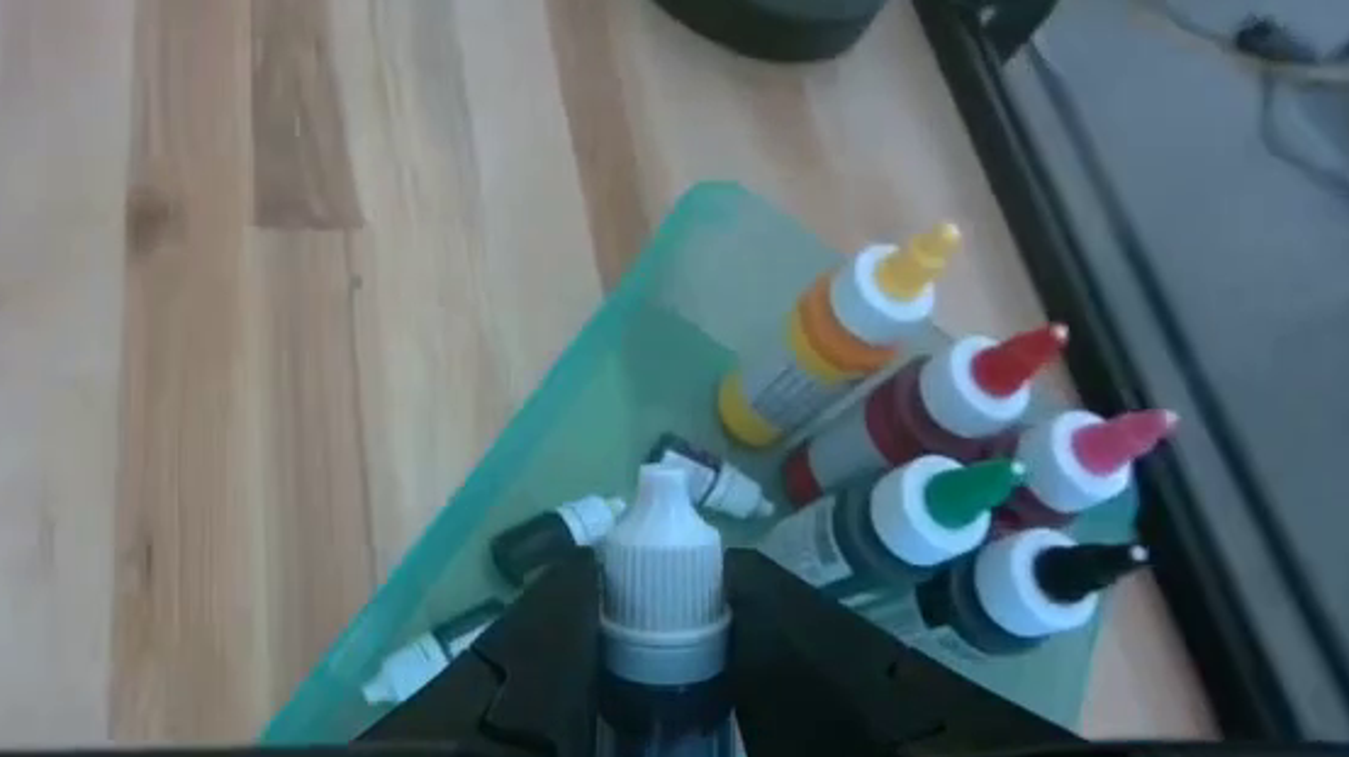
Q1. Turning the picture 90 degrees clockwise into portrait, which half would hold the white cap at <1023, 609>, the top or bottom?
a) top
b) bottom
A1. b) bottom

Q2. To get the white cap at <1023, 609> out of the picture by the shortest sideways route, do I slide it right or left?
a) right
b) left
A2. a) right

